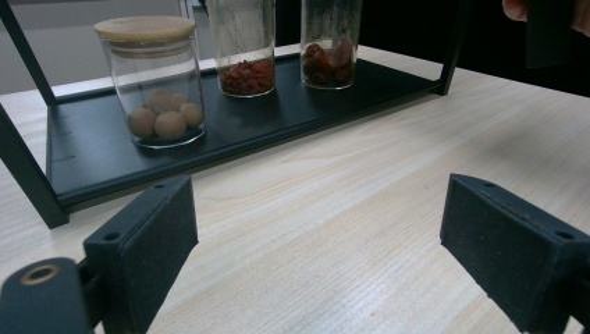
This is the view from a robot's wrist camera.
Operator: What's the depth to the spot at (228, 60)? In metres, please. Tell me briefly.
Robot: 0.310 m, roughly.
Operator: From the camera, how far is the spot at (27, 113)? In metres, please. Tell me briefly.
Robot: Its depth is about 0.323 m.
Operator: From where the camera stands, is the spot at (269, 48) or the spot at (139, 178) closer? Tell me briefly.
Robot: Pretty sure it's the spot at (139, 178).
Operator: Which is nearer in depth, the spot at (352, 148) or the spot at (377, 96)? Tell me briefly.
Robot: The spot at (352, 148), I think.
Operator: how about the spot at (462, 290), is it farther than 0.4 m from the camera
(yes/no)
Robot: no
Operator: How far apart are the spot at (269, 48) and the spot at (228, 60) in real space, point to point? In metres, please. Tell me briefly.
Robot: Straight line: 0.044 m.
Operator: Give the 3D distance separating the spot at (462, 290) and the spot at (377, 96). In metres, please. Tell me briefly.
Robot: 0.234 m or so.
